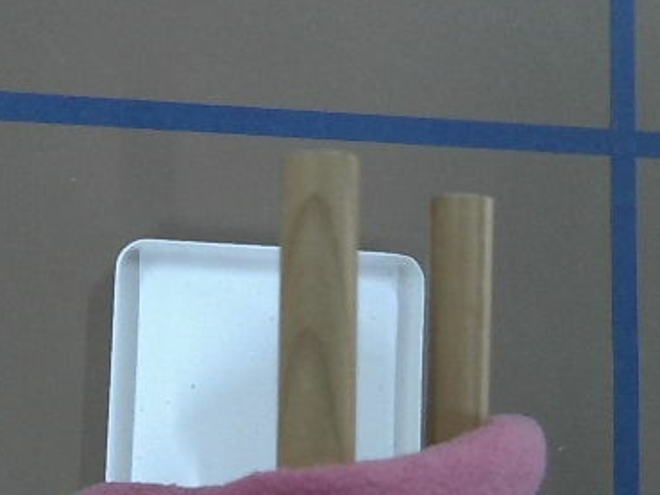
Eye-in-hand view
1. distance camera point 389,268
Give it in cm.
About 29.9 cm.
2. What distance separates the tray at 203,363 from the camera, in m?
About 0.279 m.
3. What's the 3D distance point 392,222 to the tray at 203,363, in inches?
About 3.3 in.
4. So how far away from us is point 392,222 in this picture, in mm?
About 304 mm.
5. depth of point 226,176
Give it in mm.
About 291 mm.
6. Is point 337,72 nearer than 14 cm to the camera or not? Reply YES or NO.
NO.
